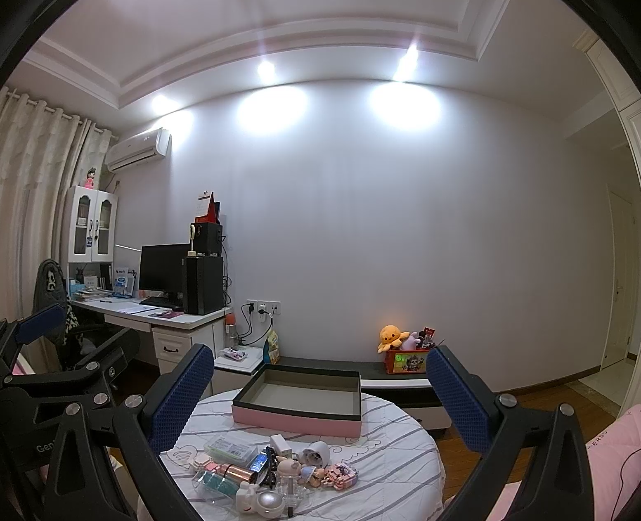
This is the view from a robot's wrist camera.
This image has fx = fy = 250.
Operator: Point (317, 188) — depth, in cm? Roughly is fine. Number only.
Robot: 166
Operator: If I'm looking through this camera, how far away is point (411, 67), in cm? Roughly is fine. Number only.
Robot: 144
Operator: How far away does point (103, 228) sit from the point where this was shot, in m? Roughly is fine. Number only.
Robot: 1.76
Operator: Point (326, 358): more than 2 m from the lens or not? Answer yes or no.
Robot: no
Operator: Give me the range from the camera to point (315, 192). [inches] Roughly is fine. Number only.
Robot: 66
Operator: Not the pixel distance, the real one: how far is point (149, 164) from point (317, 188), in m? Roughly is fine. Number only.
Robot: 1.66
